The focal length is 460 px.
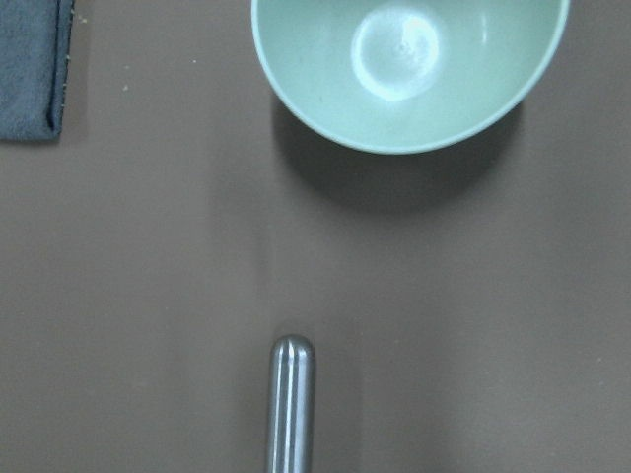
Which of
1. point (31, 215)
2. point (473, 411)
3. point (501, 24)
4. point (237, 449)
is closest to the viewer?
point (501, 24)

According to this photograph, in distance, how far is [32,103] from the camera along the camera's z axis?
0.910ft

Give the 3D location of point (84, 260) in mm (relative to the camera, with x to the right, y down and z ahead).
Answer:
(-145, 16, 285)

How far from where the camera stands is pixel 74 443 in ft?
0.934

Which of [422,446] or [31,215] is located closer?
[422,446]

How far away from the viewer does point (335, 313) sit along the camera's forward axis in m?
0.258

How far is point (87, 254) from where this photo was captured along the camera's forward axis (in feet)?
0.932

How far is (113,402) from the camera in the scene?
0.280 m

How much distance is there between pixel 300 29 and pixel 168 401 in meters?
0.225

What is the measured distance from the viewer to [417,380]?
250mm

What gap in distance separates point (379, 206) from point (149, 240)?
0.140 m

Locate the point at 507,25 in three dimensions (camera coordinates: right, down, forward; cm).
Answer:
(9.2, -10.2, 22.0)

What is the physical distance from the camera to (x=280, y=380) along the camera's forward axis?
23.9 centimetres

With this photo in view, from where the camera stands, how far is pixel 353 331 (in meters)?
0.256

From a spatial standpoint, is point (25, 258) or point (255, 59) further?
point (25, 258)

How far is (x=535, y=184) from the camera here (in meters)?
0.240

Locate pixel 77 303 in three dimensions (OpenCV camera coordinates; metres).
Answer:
(-0.150, 0.043, 0.285)

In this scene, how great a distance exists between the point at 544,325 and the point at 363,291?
3.79 inches

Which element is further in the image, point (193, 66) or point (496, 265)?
point (193, 66)

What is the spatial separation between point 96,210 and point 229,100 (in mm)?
108

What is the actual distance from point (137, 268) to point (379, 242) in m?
0.147

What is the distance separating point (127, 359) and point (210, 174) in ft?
0.406

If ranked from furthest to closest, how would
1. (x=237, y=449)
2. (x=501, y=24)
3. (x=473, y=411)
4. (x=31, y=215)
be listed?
(x=31, y=215) > (x=237, y=449) > (x=473, y=411) > (x=501, y=24)
